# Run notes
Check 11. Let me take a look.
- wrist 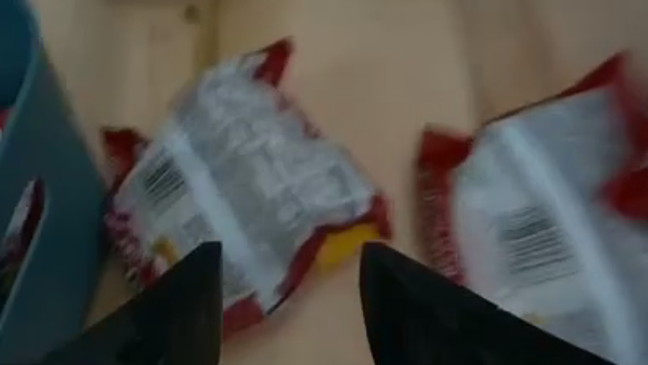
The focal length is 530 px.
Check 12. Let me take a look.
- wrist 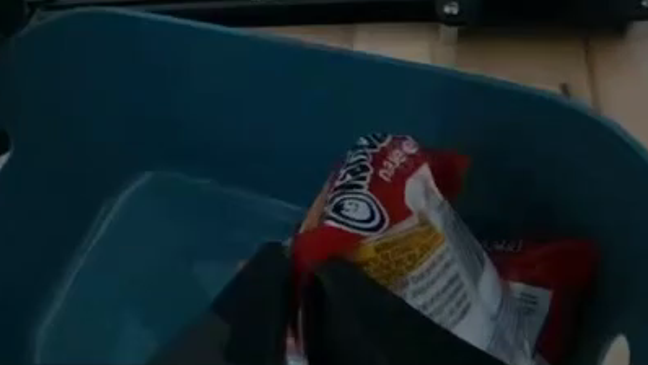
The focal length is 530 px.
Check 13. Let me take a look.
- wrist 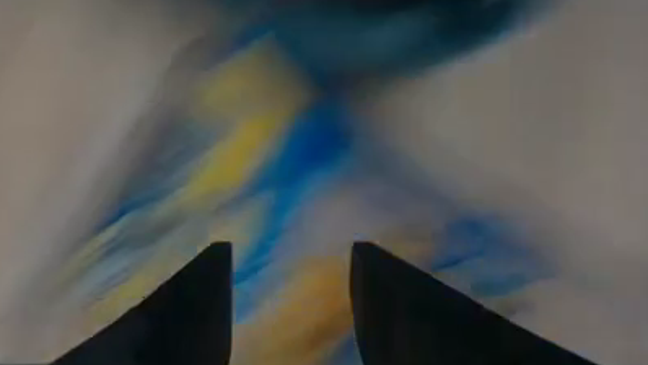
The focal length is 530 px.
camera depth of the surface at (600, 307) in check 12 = 19.1 cm
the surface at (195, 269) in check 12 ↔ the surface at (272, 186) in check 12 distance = 6.2 cm
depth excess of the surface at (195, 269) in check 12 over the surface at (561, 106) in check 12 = 10.3 cm
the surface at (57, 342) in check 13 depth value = 28.5 cm
